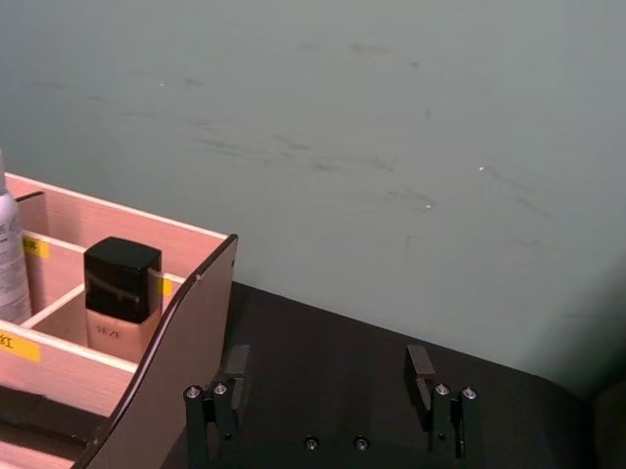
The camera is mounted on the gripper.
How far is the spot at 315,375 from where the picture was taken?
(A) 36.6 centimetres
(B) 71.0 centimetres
A
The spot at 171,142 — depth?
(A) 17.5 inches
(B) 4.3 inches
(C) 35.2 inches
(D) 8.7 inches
A
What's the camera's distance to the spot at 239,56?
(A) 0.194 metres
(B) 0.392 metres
B
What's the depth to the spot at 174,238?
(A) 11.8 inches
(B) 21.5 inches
A
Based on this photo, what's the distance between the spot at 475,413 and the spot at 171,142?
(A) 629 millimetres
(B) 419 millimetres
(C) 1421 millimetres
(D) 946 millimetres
B
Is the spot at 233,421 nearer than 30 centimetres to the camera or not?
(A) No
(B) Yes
B
